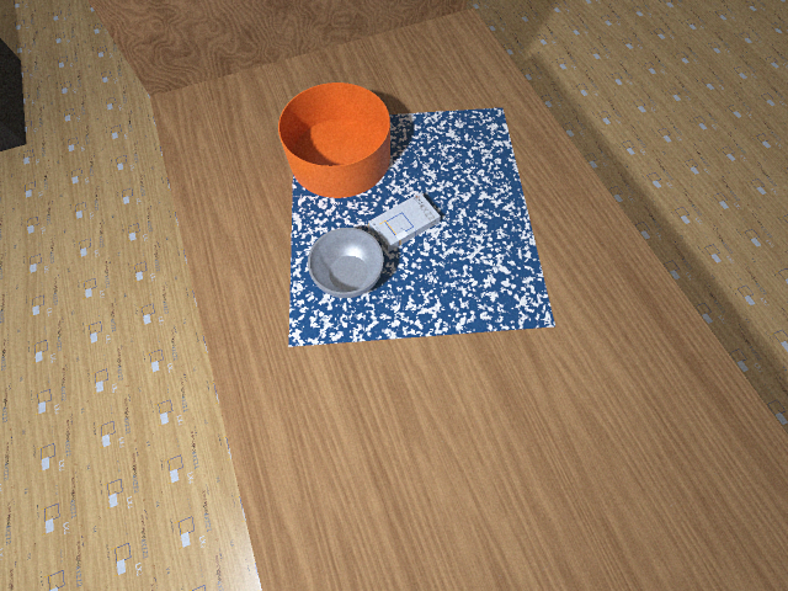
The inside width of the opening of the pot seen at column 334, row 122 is 177mm.
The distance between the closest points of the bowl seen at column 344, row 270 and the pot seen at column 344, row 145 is 90mm.
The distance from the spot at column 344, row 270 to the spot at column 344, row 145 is 253mm.
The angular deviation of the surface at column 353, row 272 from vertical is 90°.
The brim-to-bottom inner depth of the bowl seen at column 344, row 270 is 42mm.
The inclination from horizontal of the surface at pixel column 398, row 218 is 0°.
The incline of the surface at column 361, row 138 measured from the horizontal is 0°.
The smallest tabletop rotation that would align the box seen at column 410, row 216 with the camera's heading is 58°.
